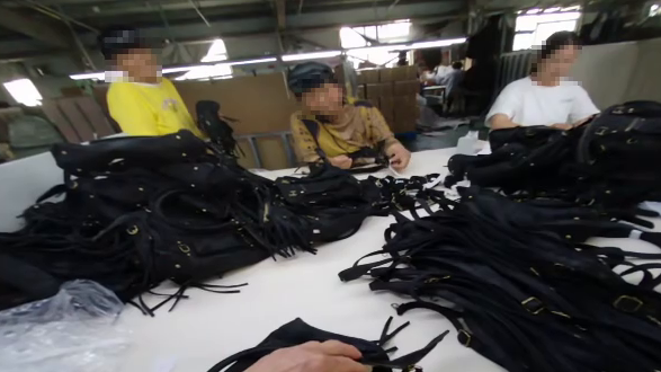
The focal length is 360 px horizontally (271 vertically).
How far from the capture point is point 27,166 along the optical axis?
954mm

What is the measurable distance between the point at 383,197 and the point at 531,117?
1.32 meters

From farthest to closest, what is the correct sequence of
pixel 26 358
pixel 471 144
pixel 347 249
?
pixel 471 144, pixel 347 249, pixel 26 358

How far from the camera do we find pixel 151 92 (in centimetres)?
179.9

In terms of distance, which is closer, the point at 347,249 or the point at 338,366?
the point at 338,366

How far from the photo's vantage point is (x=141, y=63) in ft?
5.94

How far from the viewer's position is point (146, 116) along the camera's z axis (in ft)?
5.81

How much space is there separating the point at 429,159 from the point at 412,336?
1.15 metres

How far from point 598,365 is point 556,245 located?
26.0 cm

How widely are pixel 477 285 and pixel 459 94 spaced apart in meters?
7.15

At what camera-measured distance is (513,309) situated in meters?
0.47

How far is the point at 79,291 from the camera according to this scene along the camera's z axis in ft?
2.12

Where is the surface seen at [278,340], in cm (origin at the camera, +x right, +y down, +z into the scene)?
(-7.5, 28.5, 45.7)

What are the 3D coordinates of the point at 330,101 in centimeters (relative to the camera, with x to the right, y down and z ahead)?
(0.8, -42.7, 165.7)

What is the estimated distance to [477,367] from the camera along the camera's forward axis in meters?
0.42

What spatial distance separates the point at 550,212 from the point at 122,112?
1741 mm

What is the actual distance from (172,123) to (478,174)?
4.502 ft

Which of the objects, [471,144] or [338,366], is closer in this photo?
[338,366]

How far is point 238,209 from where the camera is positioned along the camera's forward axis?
3.053ft

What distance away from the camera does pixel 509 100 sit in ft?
6.53

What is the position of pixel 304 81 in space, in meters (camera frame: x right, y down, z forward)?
(-0.091, -0.507, 1.627)

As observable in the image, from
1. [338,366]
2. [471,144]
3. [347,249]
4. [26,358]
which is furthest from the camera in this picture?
[471,144]
